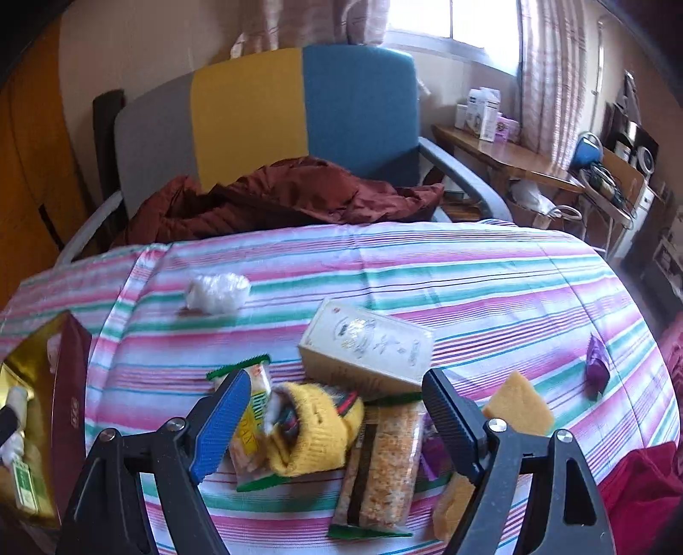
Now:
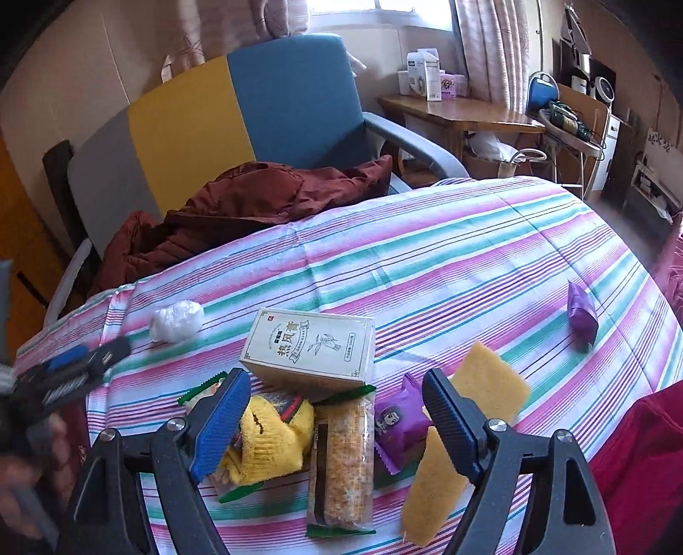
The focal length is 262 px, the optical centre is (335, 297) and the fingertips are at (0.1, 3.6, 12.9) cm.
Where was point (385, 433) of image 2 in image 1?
[431, 440]
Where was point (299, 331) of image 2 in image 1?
[365, 328]
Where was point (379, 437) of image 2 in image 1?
[424, 443]
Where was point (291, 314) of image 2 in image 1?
[359, 310]
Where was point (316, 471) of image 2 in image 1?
[357, 470]
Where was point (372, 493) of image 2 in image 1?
[412, 496]
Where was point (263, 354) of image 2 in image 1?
[326, 344]
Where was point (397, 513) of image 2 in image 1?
[423, 520]
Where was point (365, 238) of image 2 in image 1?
[420, 256]
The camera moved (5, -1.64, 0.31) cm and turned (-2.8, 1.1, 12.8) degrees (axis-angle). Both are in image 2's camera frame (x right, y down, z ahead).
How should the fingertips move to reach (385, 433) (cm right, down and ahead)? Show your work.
In image 1: (431, 440)
Lens distortion: too large to triangulate
Depth by eye ~ 16.0 cm
Right of the camera ~ 3.4 cm
Down from the camera ~ 9.3 cm
From the fingertips = (right, down, depth) - fingertips = (3.4, 9.3, 16.0) - (0.1, 3.6, 12.9) = (3.3, 5.7, 3.1) cm
Between the fingers? no
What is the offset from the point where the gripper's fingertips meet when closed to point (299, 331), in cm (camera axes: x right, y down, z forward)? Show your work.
In image 1: (365, 328)
Lens distortion: small
Corrected for the turn = (365, 328) rotated by (2.8, -1.1, -12.8) degrees = (365, 308)
Parallax in x = 365 - 299 = 66 px
Pixels from centre = 365 - 335 = 30 px
Depth = (focal length * move right - pixels from centre * move ahead) / parallax = (262 * 5 - 30 * 0.31) / 66 = (1310 - 9.3) / 66 = 1300.7 / 66 = 19.7 cm
Right of the camera = (x - centre x) * depth / focal length = (299 - 335) * 19.7 / 262 = -2.7 cm
Down from the camera = (y - centre y) * depth / focal length = (331 - 297) * 19.7 / 262 = 2.6 cm
From the fingertips = (right, down, depth) - fingertips = (-2.7, 2.6, 19.7) - (0.1, 3.6, 12.9) = (-2.8, -1.0, 6.8) cm
Between the fingers? no
